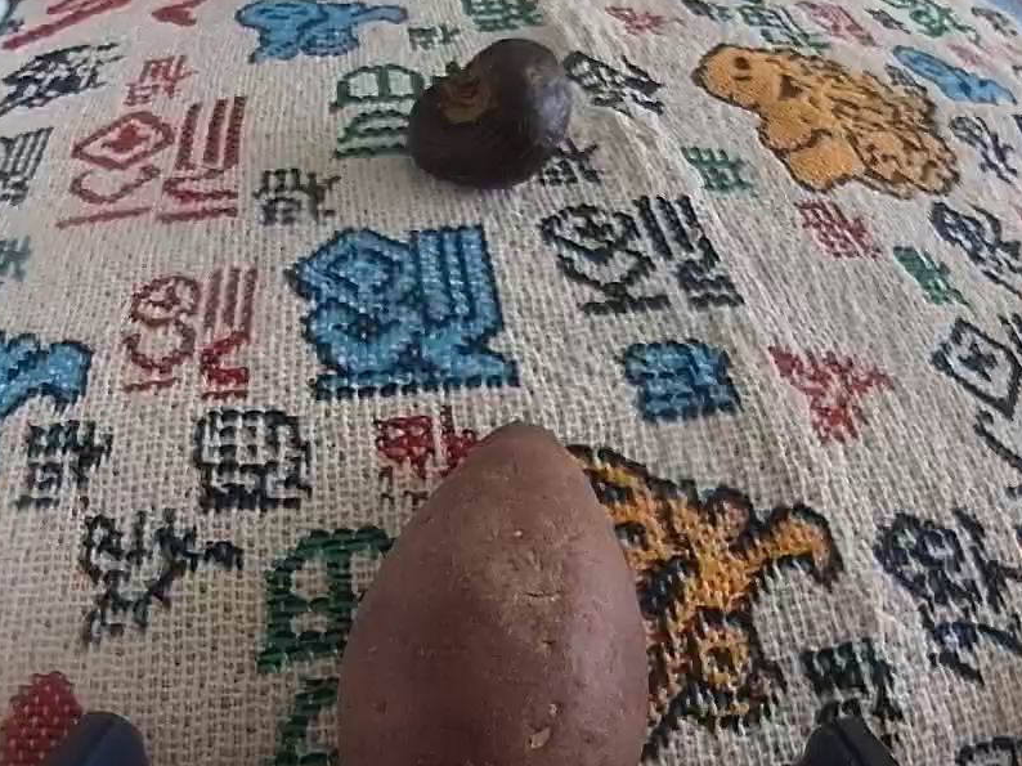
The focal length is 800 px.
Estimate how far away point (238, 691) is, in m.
0.12
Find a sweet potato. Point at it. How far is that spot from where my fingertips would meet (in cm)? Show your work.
Where the fingertips would meet: at (470, 703), depth ≈ 13.1 cm
Sweet potato: at (494, 712), depth ≈ 8.5 cm
Ahead = object depth - fingertip depth = 8.5 - 13.1 = -4.6 cm
Right of the fingertips ≈ 0.3 cm
Down from the fingertips ≈ -1.1 cm
Distance = sqrt(ahead^2 + right^2 + down^2) = sqrt((-4.6)^2 + 0.3^2 + (-1.1)^2) = 4.7 cm
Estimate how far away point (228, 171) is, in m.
0.19
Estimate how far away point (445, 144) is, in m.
0.18
